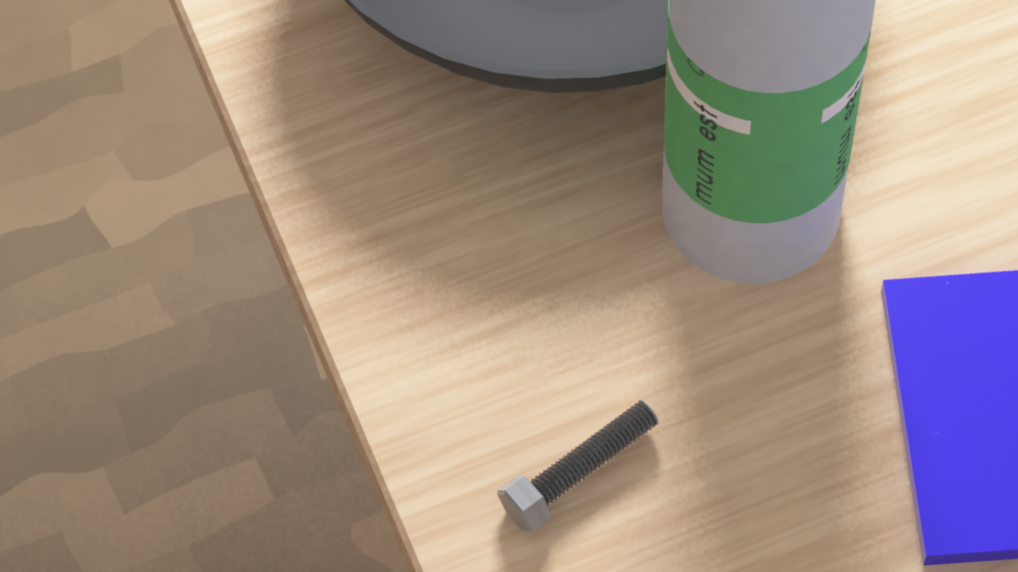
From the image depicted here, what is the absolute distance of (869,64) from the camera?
84.0cm

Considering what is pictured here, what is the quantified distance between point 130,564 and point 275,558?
0.104 meters

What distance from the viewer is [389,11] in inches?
32.72

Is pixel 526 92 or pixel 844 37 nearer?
pixel 844 37

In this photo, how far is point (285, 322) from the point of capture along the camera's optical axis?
182.4cm

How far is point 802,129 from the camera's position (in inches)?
28.32

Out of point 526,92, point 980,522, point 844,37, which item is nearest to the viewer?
point 844,37

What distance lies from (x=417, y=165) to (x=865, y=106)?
15.5 cm

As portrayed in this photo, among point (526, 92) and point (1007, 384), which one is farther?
point (526, 92)

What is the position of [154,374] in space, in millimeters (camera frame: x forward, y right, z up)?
(1807, -264, -66)

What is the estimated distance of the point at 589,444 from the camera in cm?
76.2

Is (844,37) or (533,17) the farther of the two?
(533,17)

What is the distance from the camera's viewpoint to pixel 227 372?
1.806 metres

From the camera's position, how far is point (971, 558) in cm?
74.8

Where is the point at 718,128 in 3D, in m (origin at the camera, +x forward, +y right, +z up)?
(0.724, 0.063, 0.047)

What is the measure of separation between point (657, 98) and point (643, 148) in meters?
0.021

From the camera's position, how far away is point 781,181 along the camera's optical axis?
744mm

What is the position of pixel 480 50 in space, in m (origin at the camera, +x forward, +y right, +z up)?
(0.834, -0.010, 0.081)

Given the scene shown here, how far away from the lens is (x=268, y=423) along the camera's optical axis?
1785 millimetres

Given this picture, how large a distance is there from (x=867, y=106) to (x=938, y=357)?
0.103 m

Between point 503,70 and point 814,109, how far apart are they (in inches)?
4.63

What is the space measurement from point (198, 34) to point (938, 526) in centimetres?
31.2

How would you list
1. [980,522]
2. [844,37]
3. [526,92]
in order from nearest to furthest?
[844,37]
[980,522]
[526,92]
